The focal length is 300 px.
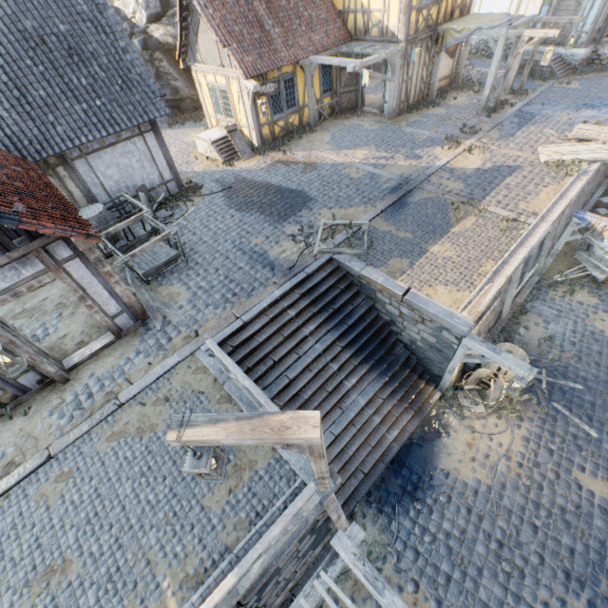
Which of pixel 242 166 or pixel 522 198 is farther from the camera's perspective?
pixel 242 166

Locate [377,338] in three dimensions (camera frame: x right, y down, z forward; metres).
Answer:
(2.16, 1.02, 8.91)

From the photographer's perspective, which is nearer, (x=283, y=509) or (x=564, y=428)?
(x=283, y=509)

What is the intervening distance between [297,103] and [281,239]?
29.2ft

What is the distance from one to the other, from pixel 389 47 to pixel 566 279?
1186 cm

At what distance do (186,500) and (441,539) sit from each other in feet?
19.5

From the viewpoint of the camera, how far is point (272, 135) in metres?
14.4

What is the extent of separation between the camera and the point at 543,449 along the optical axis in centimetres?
807

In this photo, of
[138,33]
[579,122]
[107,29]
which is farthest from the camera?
[138,33]

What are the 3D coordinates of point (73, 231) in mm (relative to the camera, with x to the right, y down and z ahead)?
(-3887, -1226, 5129)

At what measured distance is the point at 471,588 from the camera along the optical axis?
6516 mm

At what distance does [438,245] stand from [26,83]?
40.3ft

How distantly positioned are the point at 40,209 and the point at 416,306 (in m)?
7.96

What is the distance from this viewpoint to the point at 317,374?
813 cm

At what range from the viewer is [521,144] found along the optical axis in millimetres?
12258

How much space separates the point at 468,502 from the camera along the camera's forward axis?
7500 millimetres

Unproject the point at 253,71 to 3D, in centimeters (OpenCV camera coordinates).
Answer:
(-201, -919, 1202)

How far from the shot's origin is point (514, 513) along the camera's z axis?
23.8 ft

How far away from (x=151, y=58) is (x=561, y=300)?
2318cm

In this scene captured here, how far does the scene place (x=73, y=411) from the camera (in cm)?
655

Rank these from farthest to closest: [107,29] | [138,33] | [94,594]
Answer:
[138,33] > [107,29] > [94,594]

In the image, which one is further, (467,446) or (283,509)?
(467,446)

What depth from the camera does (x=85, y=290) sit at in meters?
6.61
